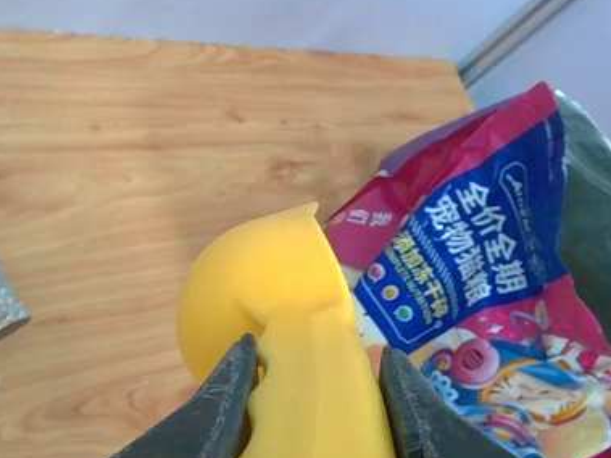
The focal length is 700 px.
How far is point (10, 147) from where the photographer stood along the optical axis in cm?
56.0

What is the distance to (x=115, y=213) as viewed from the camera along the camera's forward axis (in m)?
0.586

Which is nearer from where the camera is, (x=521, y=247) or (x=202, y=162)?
(x=521, y=247)

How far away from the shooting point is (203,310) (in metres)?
0.174

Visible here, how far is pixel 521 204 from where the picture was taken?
1.460 ft

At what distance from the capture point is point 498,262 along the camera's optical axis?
0.457 metres

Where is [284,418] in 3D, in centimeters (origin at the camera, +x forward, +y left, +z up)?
(10.7, 0.3, -2.9)

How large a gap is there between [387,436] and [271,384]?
0.99 inches

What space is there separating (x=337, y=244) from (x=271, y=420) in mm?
440

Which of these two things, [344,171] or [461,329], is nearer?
[461,329]

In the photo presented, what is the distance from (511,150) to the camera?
44.5cm

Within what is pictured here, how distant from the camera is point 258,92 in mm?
746

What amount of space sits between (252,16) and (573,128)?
1.333 ft

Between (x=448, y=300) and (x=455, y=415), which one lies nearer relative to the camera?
(x=455, y=415)

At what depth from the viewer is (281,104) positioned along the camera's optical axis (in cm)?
75.6

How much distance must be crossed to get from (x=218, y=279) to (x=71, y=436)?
0.366 meters

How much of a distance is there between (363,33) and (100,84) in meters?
0.334

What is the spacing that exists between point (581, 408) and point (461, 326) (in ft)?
0.314

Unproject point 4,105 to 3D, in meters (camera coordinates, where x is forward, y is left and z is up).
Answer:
(0.575, 0.242, 0.098)

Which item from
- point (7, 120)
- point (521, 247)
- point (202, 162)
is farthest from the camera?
point (202, 162)

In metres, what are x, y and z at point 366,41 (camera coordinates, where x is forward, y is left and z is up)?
(0.859, -0.075, 0.226)

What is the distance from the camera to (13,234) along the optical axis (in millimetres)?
529

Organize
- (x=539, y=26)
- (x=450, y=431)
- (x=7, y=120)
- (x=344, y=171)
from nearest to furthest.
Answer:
(x=450, y=431) < (x=7, y=120) < (x=344, y=171) < (x=539, y=26)
